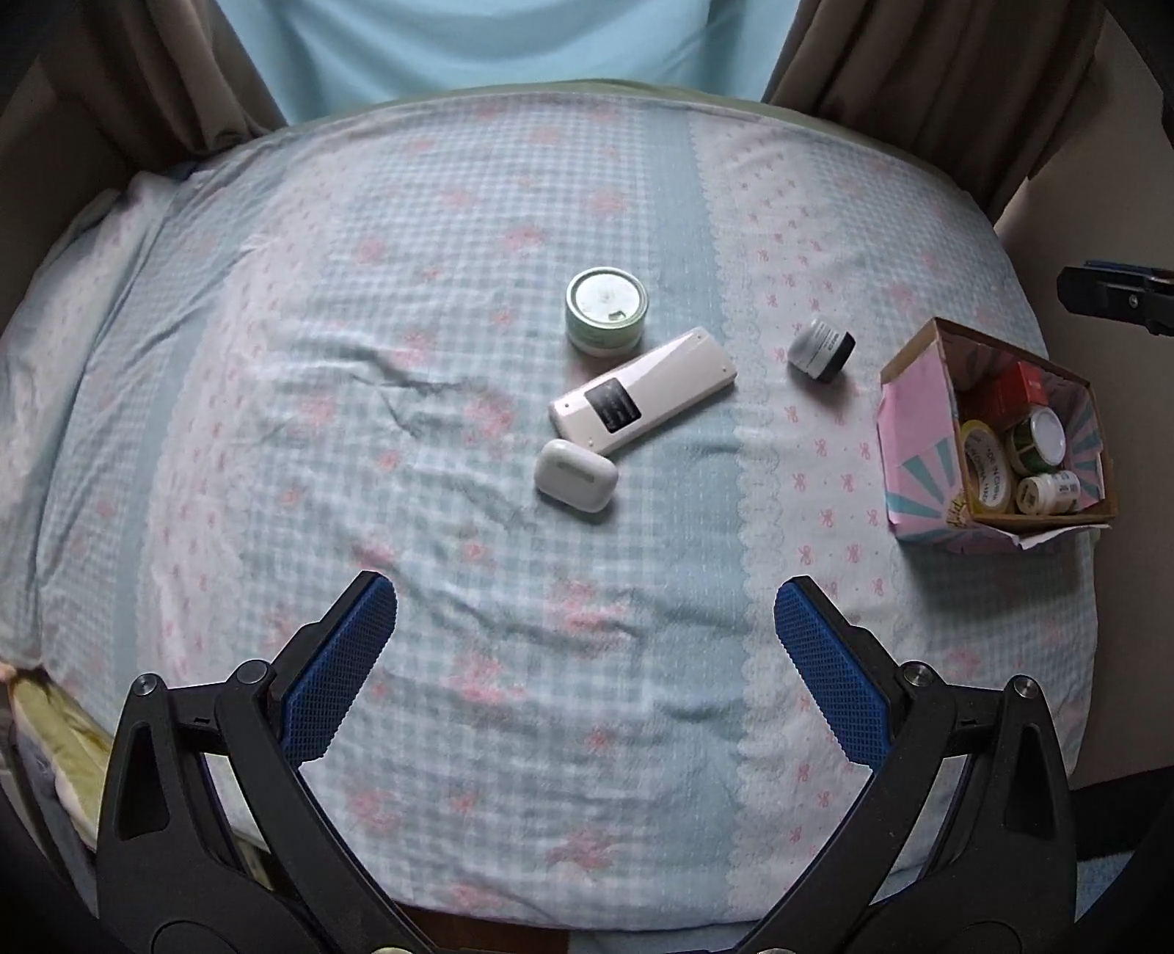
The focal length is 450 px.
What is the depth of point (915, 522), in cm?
30.2
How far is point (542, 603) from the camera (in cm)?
31.0
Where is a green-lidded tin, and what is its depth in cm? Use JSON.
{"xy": [605, 299], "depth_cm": 35.9}
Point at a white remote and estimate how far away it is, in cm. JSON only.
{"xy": [625, 402], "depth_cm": 34.9}
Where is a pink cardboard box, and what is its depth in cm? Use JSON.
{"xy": [943, 359], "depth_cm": 27.6}
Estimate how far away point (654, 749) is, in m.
0.270
